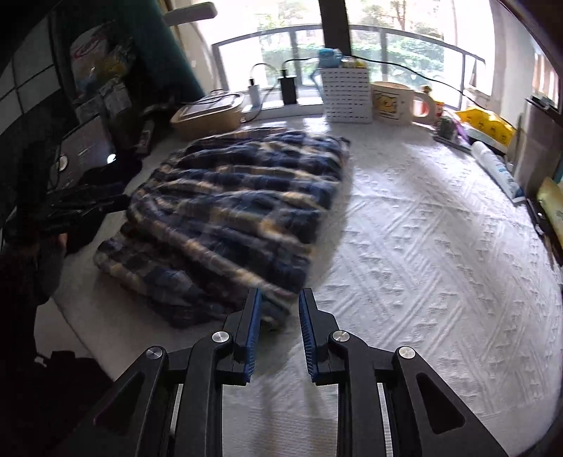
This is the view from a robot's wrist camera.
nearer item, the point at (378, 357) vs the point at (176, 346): the point at (378, 357)
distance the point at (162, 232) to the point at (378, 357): 6.8 inches
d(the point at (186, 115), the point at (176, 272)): 16.0 inches
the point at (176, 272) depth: 5.6 inches
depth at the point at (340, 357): 2.7 inches
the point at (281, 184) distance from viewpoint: 7.4 inches
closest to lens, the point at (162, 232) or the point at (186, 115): the point at (162, 232)
